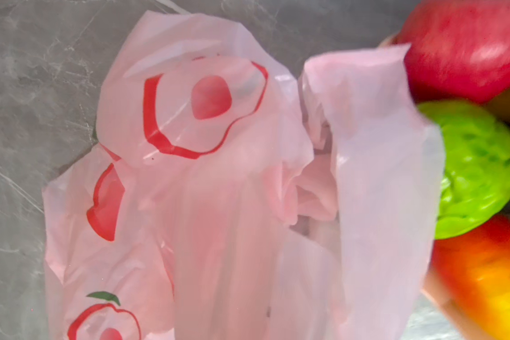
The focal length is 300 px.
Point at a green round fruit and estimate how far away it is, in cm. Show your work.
Pixel: (481, 164)
Edge pixels: (464, 100), (480, 224)
Apparent size = √((480 - 464)² + (224 - 100)²) = 125 px
True size ≈ 5.5 cm
Depth = focal length · true size / apparent size = 300 · 5.5 / 125 = 13.2 cm
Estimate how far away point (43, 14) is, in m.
0.283
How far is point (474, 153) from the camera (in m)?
0.129
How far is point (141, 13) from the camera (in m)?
0.265
